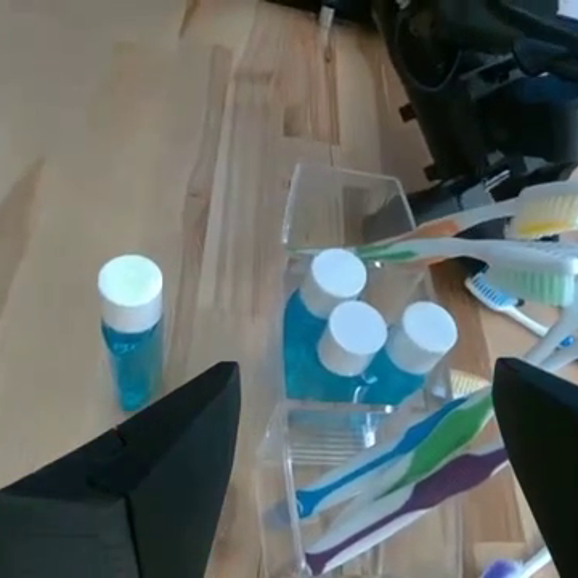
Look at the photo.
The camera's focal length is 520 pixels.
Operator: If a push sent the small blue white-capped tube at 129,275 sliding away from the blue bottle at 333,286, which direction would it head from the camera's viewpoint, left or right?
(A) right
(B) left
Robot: (B)
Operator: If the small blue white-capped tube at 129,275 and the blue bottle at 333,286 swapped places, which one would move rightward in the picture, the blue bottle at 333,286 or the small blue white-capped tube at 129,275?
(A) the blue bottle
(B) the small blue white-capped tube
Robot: (B)
